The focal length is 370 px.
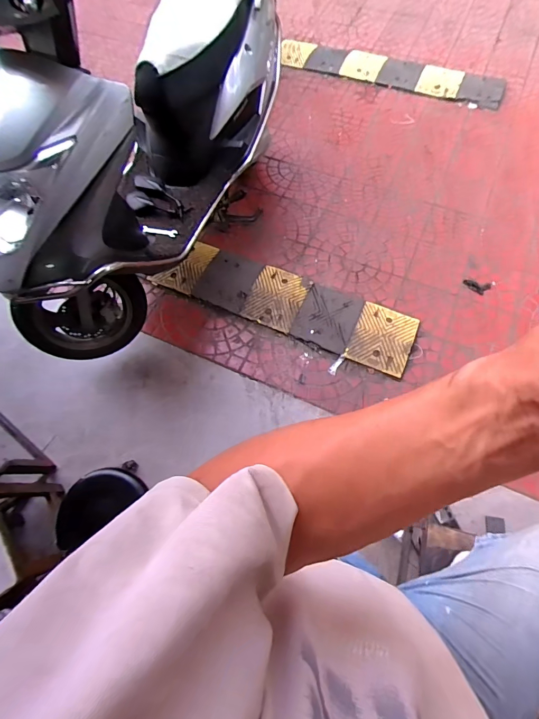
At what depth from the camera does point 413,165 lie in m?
1.984

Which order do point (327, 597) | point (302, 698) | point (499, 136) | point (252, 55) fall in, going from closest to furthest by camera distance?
point (302, 698), point (327, 597), point (252, 55), point (499, 136)

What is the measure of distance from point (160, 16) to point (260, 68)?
0.385 m

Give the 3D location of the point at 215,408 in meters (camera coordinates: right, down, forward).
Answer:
(-0.220, 0.201, 1.493)

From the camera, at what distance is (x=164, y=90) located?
123.3 centimetres

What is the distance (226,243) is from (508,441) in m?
1.746

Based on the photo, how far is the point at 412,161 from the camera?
2.003 meters

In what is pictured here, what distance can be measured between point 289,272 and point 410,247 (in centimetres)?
61.0

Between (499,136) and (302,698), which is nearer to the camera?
(302,698)

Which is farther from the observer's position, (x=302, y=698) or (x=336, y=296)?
(x=336, y=296)

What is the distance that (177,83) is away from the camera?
125.5 centimetres

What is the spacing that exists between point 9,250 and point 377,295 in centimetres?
137.3

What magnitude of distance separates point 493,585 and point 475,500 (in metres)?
0.941

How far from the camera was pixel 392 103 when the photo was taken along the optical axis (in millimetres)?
2186

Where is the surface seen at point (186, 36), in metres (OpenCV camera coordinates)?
(-0.280, -1.086, 1.235)

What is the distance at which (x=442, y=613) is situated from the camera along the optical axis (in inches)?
19.52

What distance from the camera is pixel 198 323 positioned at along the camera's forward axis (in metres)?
1.663

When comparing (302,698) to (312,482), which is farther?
(312,482)

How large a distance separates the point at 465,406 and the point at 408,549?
1.145 m

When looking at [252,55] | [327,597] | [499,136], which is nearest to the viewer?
[327,597]

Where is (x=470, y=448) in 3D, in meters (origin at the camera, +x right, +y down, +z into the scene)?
(0.111, 0.049, 0.203)

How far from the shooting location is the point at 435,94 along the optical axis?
7.327 ft

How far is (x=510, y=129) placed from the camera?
2.049 metres
